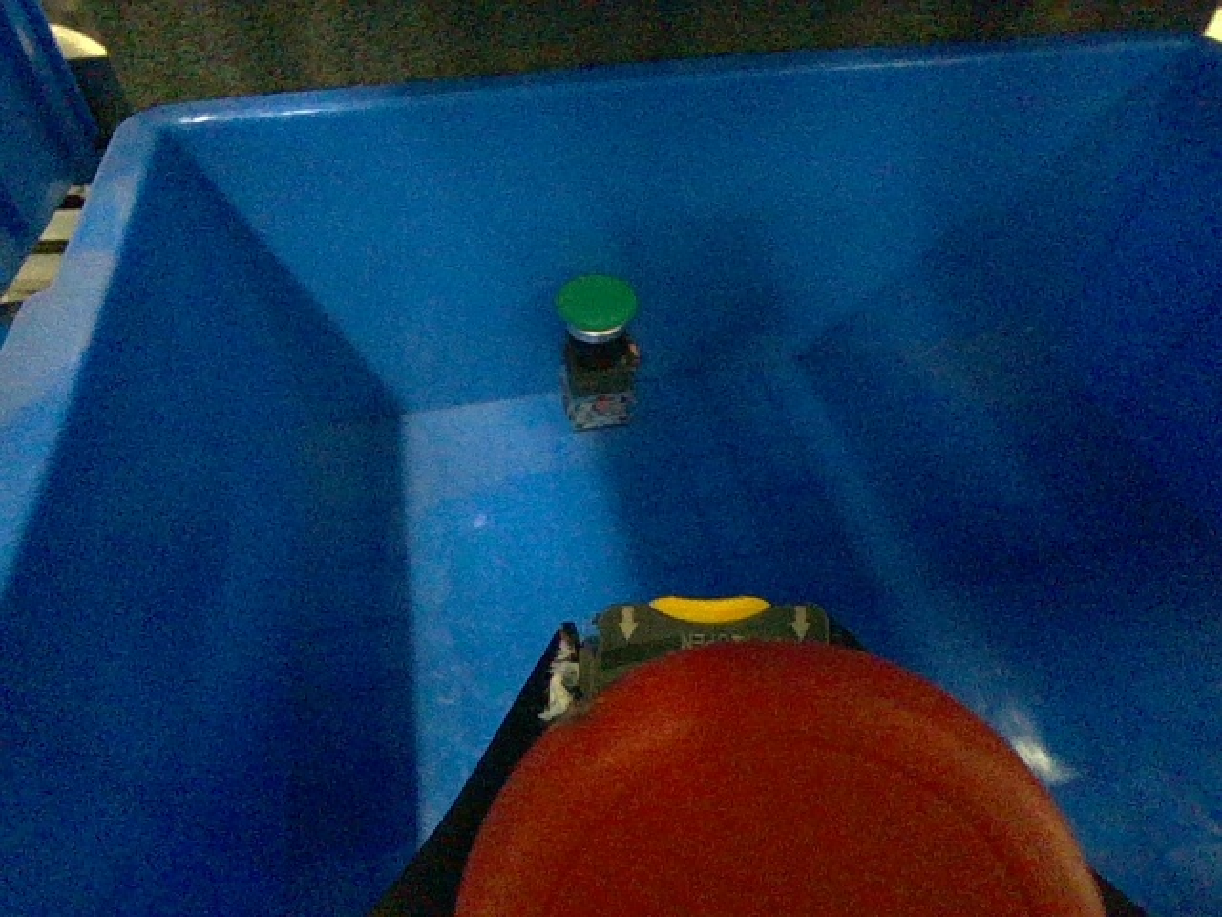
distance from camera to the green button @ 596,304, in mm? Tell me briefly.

The distance between the lens and the green button @ 596,304 is 358 millimeters.

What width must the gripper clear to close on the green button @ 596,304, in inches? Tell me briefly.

From the image, the width of the green button @ 596,304 is estimated at 1.4 inches.

